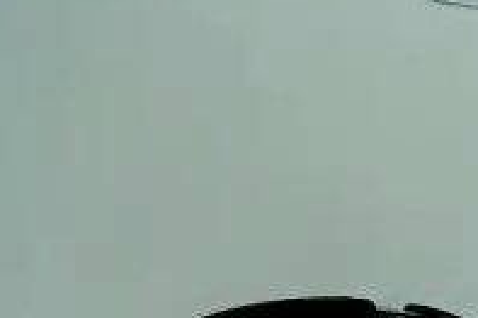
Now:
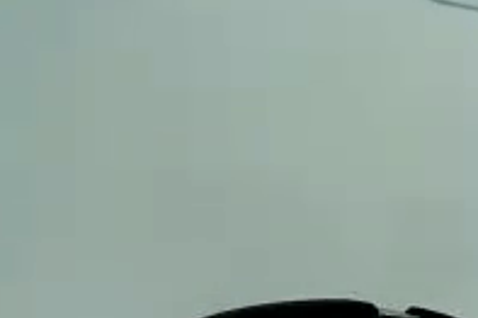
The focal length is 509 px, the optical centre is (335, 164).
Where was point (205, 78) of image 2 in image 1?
[206, 86]
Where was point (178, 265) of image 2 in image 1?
[182, 269]
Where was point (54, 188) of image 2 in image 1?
[59, 197]
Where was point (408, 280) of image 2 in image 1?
[413, 278]
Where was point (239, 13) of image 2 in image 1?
[239, 20]
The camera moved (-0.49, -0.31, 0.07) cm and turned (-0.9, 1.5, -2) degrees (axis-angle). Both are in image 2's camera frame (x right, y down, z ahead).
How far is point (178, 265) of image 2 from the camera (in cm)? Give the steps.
Match in image 1: (182, 269)
Lens distortion: too large to triangulate
Depth by eye ≈ 18.1 cm
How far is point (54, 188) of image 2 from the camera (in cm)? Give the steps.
Match in image 1: (59, 197)
Lens distortion: too large to triangulate
Depth by eye ≈ 19.4 cm
